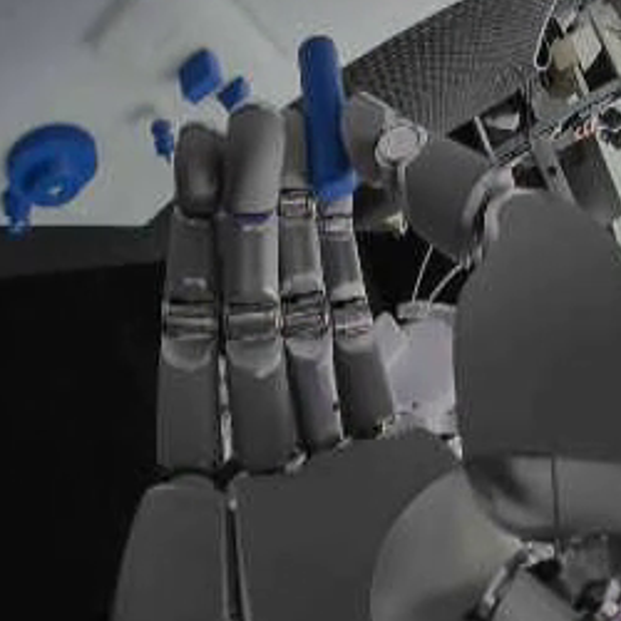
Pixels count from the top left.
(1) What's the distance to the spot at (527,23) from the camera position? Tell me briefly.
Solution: I'd estimate 27 cm.
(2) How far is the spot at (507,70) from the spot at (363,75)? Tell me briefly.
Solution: approx 29 cm
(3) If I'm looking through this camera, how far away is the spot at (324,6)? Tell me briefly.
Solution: The depth is 17 cm.
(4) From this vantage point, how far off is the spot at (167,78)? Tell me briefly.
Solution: 18 cm from the camera.
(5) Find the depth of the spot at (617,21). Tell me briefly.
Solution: Approximately 126 cm.
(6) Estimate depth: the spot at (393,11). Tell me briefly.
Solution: Somewhere near 19 cm.
